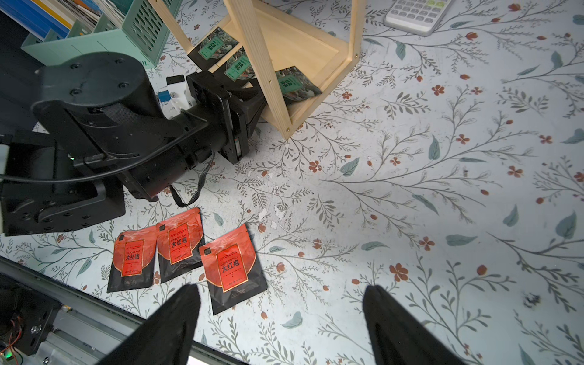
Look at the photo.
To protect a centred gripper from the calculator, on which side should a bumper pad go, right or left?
right
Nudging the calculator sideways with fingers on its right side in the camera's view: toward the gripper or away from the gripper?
toward the gripper
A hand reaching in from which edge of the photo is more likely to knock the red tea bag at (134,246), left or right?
left
